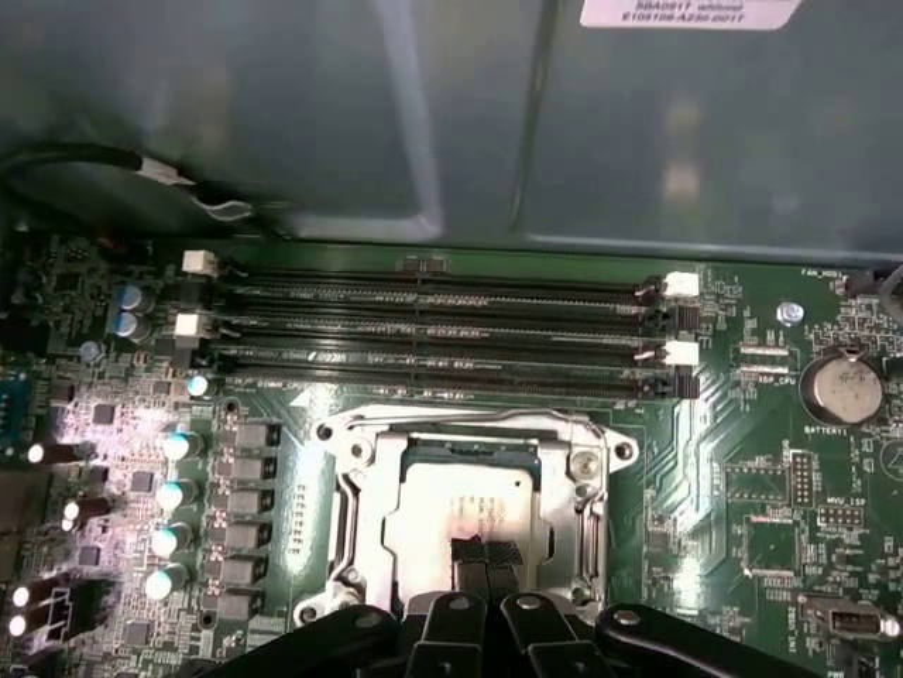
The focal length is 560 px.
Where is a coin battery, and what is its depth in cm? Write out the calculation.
Location: (835, 386)
Edge pixels: (841, 352), (841, 424)
Apparent span = 424 - 352 = 72 px
Real span ≈ 2.2 cm
Distance from the camera = focal length × real span / apparent span = 560 × 2.2 / 72 = 17.1 cm
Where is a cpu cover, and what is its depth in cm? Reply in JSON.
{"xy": [378, 527], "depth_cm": 16.7}
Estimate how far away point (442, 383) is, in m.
0.178
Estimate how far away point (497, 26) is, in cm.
8.6
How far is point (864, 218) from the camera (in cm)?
14.7
